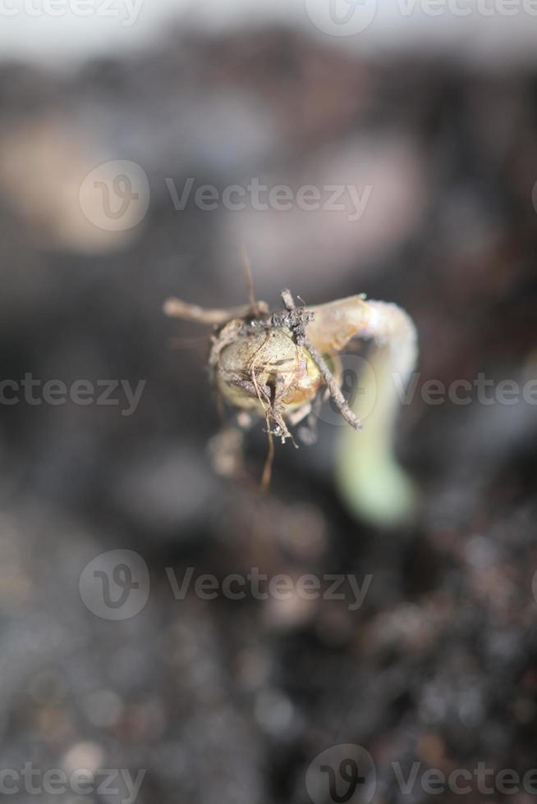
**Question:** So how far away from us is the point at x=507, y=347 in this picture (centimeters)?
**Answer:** 6.4 cm.

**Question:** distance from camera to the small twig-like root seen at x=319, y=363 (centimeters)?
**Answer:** 4.3 cm.

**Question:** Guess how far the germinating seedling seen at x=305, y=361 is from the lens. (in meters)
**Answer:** 0.044 m.

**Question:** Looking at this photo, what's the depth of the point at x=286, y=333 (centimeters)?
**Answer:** 4.3 cm.

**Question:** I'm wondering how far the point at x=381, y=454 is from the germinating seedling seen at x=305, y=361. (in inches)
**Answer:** 0.9 in.

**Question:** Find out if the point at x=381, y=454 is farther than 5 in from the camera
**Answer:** No.

